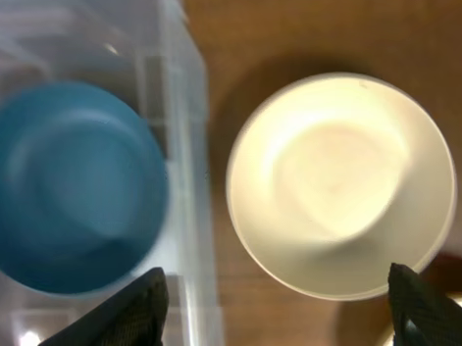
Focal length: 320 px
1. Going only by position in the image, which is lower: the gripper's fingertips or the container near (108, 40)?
The gripper's fingertips.
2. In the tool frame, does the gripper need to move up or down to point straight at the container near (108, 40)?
Up.
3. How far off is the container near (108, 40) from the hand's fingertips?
Around 298 mm.
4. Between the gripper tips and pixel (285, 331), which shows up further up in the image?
The gripper tips.
